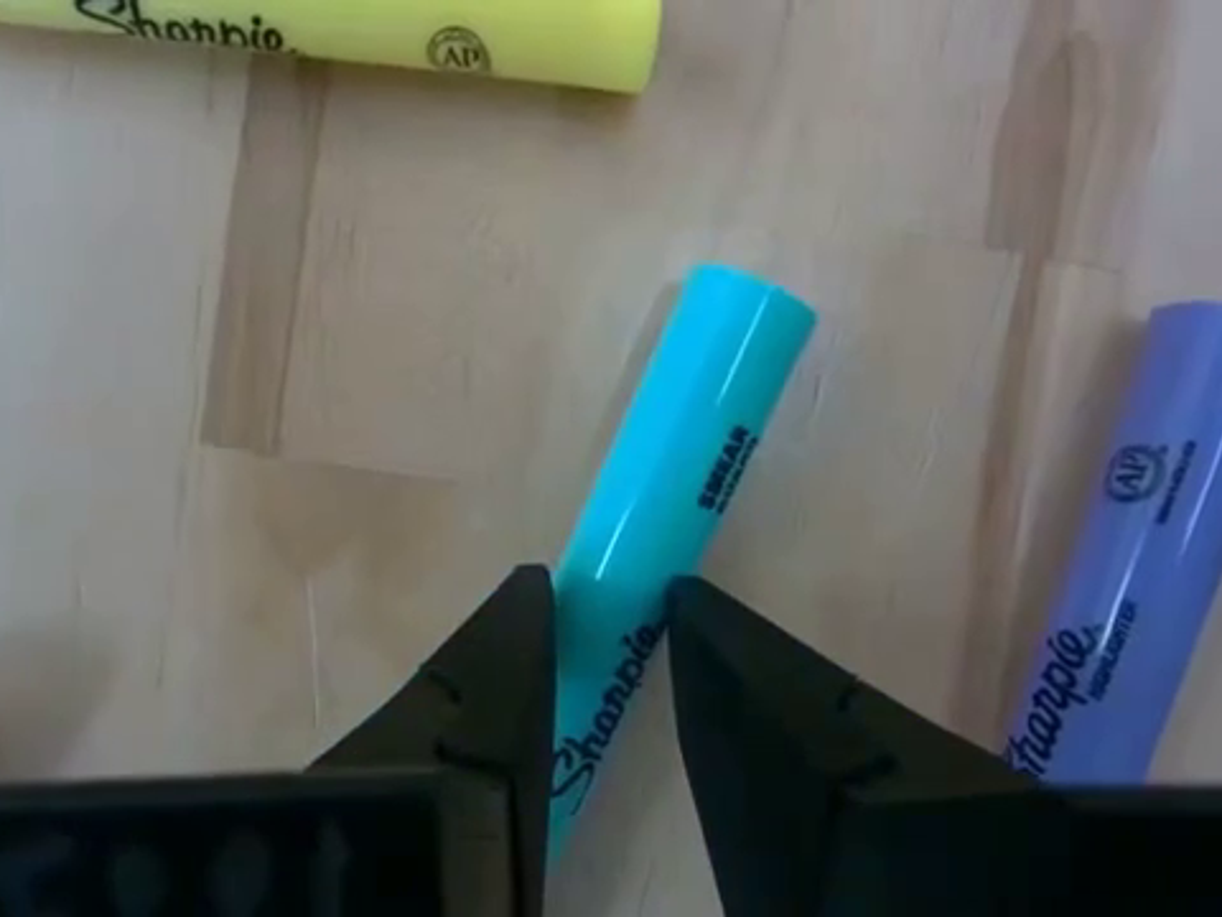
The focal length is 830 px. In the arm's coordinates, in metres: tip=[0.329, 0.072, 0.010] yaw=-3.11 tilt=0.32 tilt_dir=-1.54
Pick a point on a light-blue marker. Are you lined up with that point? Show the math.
Light-blue marker: at (714, 406)
Going straight down, the gripper lands at: (623, 609)
Offset right in the image ≈ 0.009 m
Offset up in the image ≈ 0.027 m
Image right, in the arm's axes = (cos(yaw), sin(yaw)) = (cos(-3.11), sin(-3.11)) = (-1.000, -0.032)
Image up, in the arm's axes = (-sin(yaw), cos(yaw)) = (0.032, -1.000)
Move = offset right × image right + offset up × image up = 0.009 × (-1.000, -0.032) + 0.027 × (0.032, -1.000) = (-0.008, -0.027) m
Target = tip + move = (0.329, 0.072) + (-0.008, -0.027) = (0.321, 0.045) m
Distance to move = √((-0.008)² + (-0.027)²) = 0.028 m
Lined up (within 0.02 m)? 0.028 ≥ 0.02, so no
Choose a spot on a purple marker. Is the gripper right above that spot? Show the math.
Purple marker: at (1139, 561)
Going straight down, the gripper lands at: (623, 609)
Offset right in the image ≈ 0.062 m
Offset up in the image ≈ 0.008 m
Image right, in the arm's axes = (cos(yaw), sin(yaw)) = (cos(-3.11), sin(-3.11)) = (-1.000, -0.032)
Image up, in the arm's axes = (-sin(yaw), cos(yaw)) = (0.032, -1.000)
Move = offset right × image right + offset up × image up = 0.062 × (-1.000, -0.032) + 0.008 × (0.032, -1.000) = (-0.062, -0.010) m
Target = tip + move = (0.329, 0.072) + (-0.062, -0.010) = (0.267, 0.062) m
Distance to move = √((-0.062)² + (-0.010)²) = 0.063 m
Lined up (within 0.02 m)? 0.063 ≥ 0.02, so no
